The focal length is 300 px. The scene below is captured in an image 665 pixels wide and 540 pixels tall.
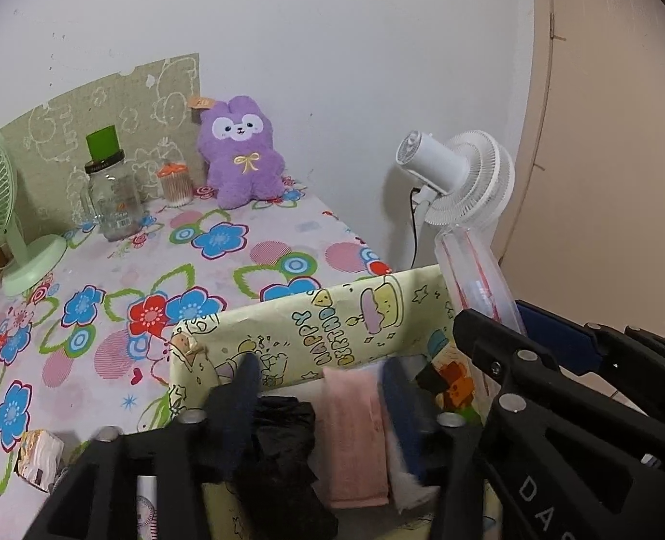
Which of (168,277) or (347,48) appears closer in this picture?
(168,277)

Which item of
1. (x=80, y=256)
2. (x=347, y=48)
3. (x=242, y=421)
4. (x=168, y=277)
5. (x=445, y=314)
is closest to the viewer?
(x=242, y=421)

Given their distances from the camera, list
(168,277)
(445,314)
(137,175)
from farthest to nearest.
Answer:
(137,175) → (168,277) → (445,314)

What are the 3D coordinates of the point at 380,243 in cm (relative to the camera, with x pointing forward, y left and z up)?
(91.8, -14.9, 8.3)

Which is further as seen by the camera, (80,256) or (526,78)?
(526,78)

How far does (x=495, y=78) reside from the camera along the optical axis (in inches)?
28.38

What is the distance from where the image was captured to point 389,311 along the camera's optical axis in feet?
0.646

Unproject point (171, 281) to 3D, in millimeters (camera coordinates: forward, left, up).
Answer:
(327, 198, -13)

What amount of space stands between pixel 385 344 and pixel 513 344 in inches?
5.29

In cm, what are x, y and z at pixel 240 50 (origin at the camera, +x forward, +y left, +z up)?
(43.9, 17.0, 42.7)

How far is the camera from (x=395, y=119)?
26.97 inches

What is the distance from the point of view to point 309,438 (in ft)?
0.473

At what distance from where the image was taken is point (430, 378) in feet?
0.579

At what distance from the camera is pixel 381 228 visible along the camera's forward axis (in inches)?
34.78

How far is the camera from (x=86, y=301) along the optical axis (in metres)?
0.291

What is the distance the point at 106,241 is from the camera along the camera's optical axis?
0.405 metres

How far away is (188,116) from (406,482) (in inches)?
24.78

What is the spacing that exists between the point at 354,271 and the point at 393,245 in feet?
2.077

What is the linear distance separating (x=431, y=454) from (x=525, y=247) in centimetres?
120.7

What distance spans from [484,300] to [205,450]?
0.403 feet

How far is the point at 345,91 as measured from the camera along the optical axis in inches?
23.07

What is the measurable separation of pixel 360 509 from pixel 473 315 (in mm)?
145
